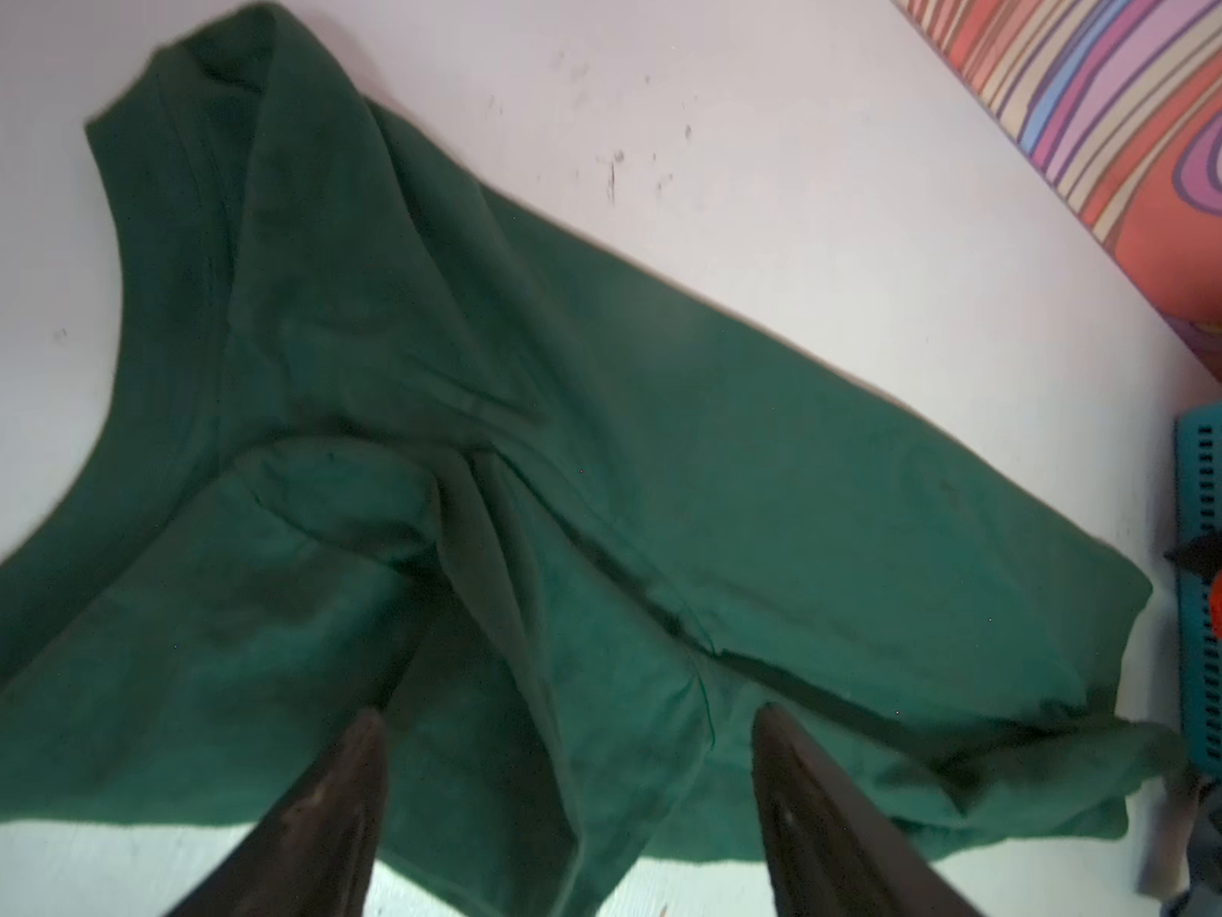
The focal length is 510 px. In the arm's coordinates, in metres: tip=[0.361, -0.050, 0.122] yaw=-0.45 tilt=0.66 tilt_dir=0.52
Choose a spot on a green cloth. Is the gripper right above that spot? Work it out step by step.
Green cloth: pixel (469, 488)
Spot straight below the gripper: (451, 627)
Error right in the image ≈ 0.005 m
Error up in the image ≈ 0.043 m
Image right, in the arm's axes = (cos(yaw), sin(yaw)) = (cos(-0.45), sin(-0.45)) = (0.900, -0.435)
Image up, in the arm's axes = (-sin(yaw), cos(yaw)) = (0.435, 0.900)
Move = error right · image right + error up · image up = 0.005 · (0.900, -0.435) + 0.043 · (0.435, 0.900) = (0.023, 0.037) m
Target = tip + move = (0.361, -0.050) + (0.023, 0.037) = (0.384, -0.013) m
Length of the move = √(0.023² + 0.037²) = 0.044 m
Lined up (within 0.02 m)? 0.044 ≥ 0.02, so no
